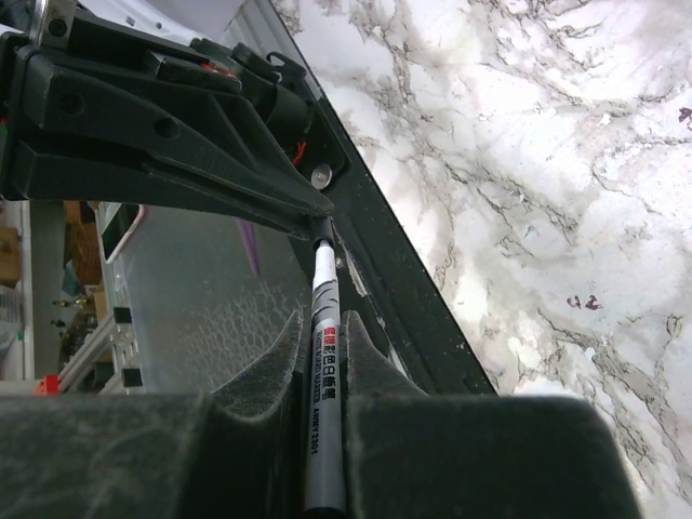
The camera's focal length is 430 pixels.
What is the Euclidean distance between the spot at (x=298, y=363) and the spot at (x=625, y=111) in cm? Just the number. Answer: 31.2
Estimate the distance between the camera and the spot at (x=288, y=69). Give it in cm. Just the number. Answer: 53.2
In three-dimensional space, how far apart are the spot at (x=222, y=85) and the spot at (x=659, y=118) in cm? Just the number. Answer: 28.0
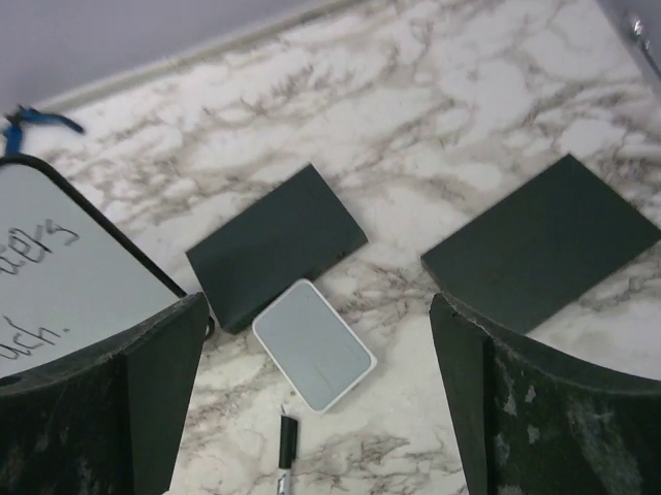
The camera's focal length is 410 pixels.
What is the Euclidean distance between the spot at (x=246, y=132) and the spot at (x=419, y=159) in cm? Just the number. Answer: 21.0
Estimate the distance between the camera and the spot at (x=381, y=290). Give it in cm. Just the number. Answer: 37.2
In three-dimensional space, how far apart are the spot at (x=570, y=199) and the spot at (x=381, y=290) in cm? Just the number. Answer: 17.6
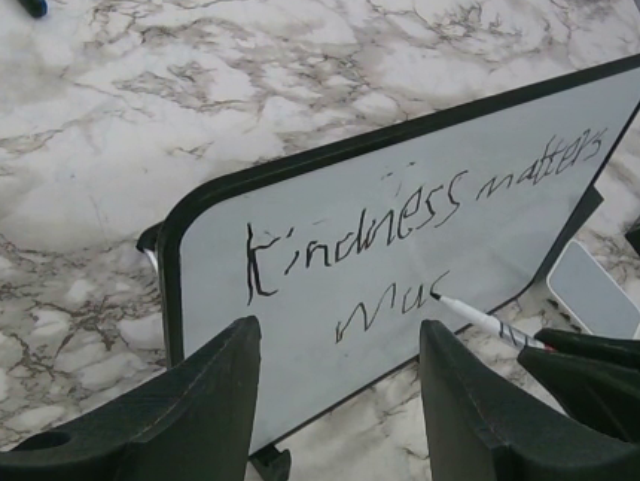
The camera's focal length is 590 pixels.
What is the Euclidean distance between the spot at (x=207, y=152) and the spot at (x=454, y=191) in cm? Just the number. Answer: 21.0
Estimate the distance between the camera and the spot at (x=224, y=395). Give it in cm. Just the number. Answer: 11.1
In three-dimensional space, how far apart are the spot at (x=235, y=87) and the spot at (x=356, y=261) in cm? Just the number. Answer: 24.4
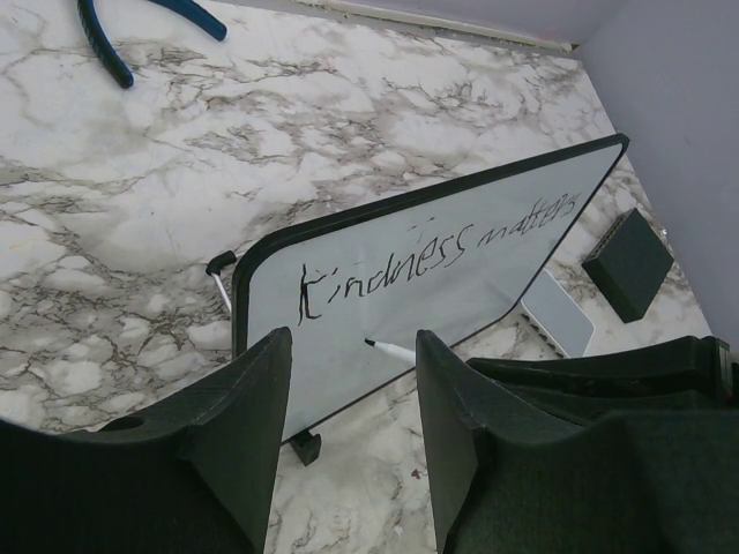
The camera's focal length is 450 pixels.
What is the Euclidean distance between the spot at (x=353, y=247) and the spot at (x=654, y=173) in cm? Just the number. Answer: 75.9
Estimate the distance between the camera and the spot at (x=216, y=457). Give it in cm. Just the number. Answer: 7.9
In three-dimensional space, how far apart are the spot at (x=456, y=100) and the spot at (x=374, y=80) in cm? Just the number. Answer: 12.2
